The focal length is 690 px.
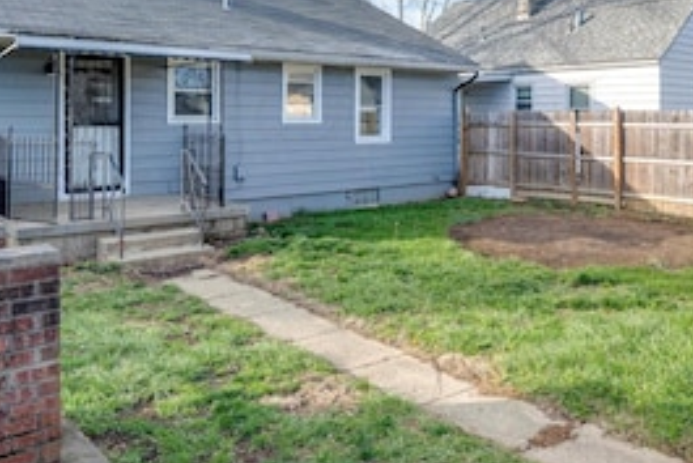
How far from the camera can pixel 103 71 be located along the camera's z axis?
31.6 ft

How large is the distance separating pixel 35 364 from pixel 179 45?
7.09 m

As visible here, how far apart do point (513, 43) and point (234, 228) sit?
1174 cm

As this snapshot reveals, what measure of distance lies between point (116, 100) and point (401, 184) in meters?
5.16

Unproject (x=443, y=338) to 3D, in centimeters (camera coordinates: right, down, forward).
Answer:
(74, 74, 520)

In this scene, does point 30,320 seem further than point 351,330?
No

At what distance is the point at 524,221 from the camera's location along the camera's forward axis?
10350 mm

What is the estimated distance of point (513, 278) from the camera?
22.2 ft

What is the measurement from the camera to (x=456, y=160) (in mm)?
13435

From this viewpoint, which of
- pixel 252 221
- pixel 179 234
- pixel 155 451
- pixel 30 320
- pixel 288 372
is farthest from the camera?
pixel 252 221

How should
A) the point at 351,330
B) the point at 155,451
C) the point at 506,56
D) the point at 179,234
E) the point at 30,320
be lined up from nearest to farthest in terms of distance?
the point at 30,320
the point at 155,451
the point at 351,330
the point at 179,234
the point at 506,56

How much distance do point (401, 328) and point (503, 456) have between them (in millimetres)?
2048

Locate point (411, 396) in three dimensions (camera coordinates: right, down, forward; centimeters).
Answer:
(42, 95, 437)

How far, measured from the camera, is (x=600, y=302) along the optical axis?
234 inches

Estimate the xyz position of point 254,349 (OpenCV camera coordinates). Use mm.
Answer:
(-608, 783, 5240)

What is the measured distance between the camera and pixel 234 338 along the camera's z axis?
550cm

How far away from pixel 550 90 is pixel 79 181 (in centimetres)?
1168

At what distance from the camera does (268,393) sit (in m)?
4.45

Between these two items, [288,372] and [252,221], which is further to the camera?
[252,221]

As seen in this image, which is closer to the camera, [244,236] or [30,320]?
[30,320]

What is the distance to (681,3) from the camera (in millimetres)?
15206

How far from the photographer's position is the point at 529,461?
3.49m

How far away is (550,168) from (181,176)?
20.9 feet
